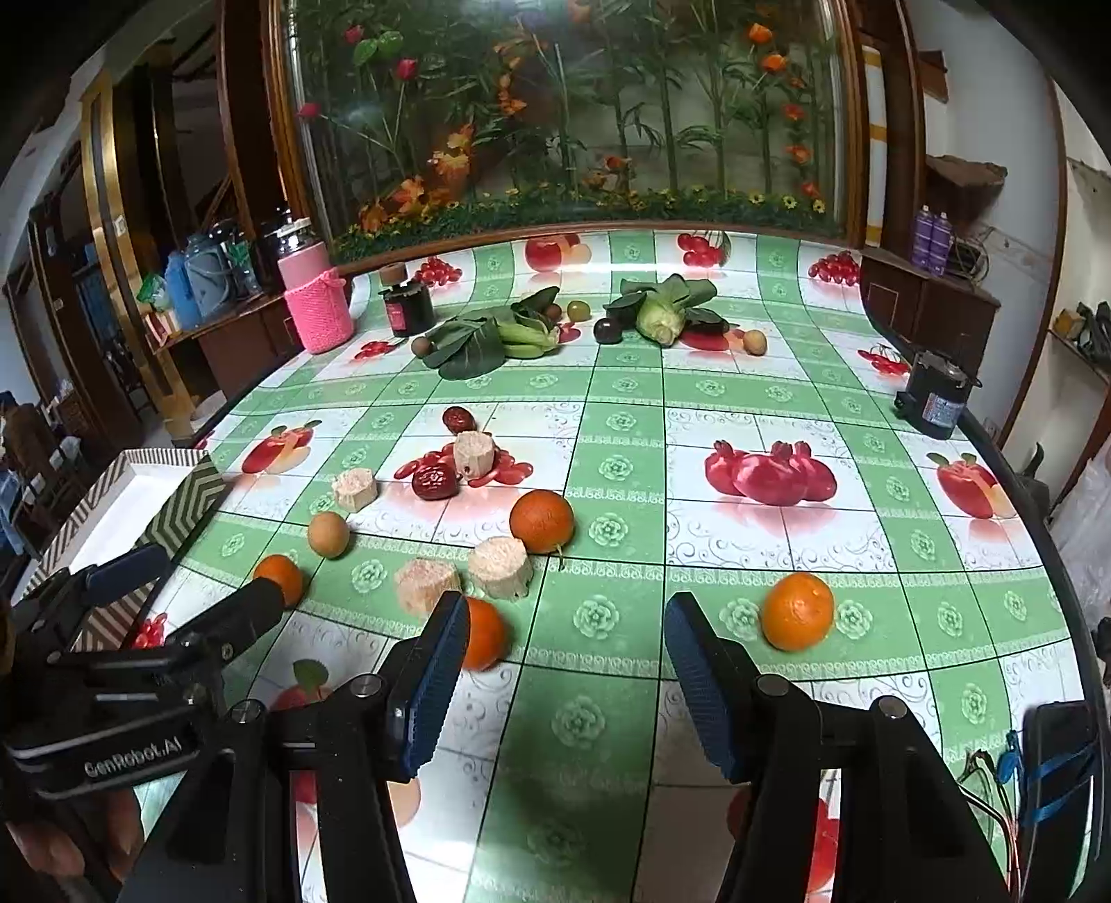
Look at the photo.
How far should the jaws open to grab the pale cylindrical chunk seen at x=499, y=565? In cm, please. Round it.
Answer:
3 cm
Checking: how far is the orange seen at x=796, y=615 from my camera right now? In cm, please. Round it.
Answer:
15 cm
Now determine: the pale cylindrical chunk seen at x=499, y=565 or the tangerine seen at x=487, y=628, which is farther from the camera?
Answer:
the pale cylindrical chunk
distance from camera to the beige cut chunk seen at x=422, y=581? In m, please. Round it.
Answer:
0.19 m
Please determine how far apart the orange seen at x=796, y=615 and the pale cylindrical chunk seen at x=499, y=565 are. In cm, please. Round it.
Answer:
13 cm
